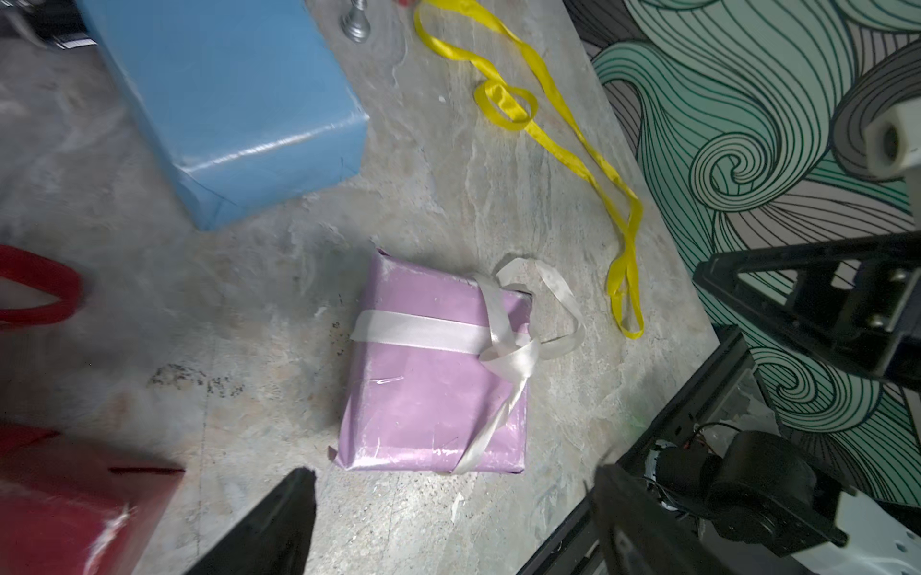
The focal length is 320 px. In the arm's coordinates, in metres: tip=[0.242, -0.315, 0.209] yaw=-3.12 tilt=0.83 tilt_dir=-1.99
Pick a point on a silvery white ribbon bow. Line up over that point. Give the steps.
Silvery white ribbon bow: at (510, 352)
Where the gripper would land: (373, 429)
Offset right in the image ≈ 0.093 m
Offset up in the image ≈ 0.046 m
Image right, in the arm's axes = (cos(yaw), sin(yaw)) = (cos(-3.12), sin(-3.12)) = (-1.000, -0.022)
Image up, in the arm's axes = (-sin(yaw), cos(yaw)) = (0.022, -1.000)
Move = offset right * image right + offset up * image up = 0.093 * (-1.000, -0.022) + 0.046 * (0.022, -1.000) = (-0.092, -0.048) m
Target = tip + move = (0.242, -0.315) + (-0.092, -0.048) = (0.150, -0.363) m
Length of the move = sqrt((-0.092)^2 + (-0.048)^2) = 0.104 m
Lined up to begin with (within 0.02 m)? 0.104 >= 0.02, so no
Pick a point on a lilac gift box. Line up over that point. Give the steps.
Lilac gift box: at (423, 396)
Where the gripper would land: (373, 429)
Offset right in the image ≈ 0.032 m
Offset up in the image ≈ 0.018 m
Image right, in the arm's axes = (cos(yaw), sin(yaw)) = (cos(-3.12), sin(-3.12)) = (-1.000, -0.022)
Image up, in the arm's axes = (-sin(yaw), cos(yaw)) = (0.022, -1.000)
Move = offset right * image right + offset up * image up = 0.032 * (-1.000, -0.022) + 0.018 * (0.022, -1.000) = (-0.032, -0.019) m
Target = tip + move = (0.242, -0.315) + (-0.032, -0.019) = (0.210, -0.334) m
Length of the move = sqrt((-0.032)^2 + (-0.019)^2) = 0.037 m
Lined up to begin with (within 0.02 m)? 0.037 >= 0.02, so no
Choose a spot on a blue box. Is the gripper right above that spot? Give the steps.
Blue box: at (231, 80)
Where the gripper would land: (373, 429)
Offset right in the image ≈ -0.105 m
Offset up in the image ≈ 0.206 m
Image right, in the arm's axes = (cos(yaw), sin(yaw)) = (cos(-3.12), sin(-3.12)) = (-1.000, -0.022)
Image up, in the arm's axes = (-sin(yaw), cos(yaw)) = (0.022, -1.000)
Move = offset right * image right + offset up * image up = -0.105 * (-1.000, -0.022) + 0.206 * (0.022, -1.000) = (0.110, -0.204) m
Target = tip + move = (0.242, -0.315) + (0.110, -0.204) = (0.352, -0.519) m
Length of the move = sqrt(0.110^2 + (-0.204)^2) = 0.232 m
Lined up (within 0.02 m)? 0.232 >= 0.02, so no
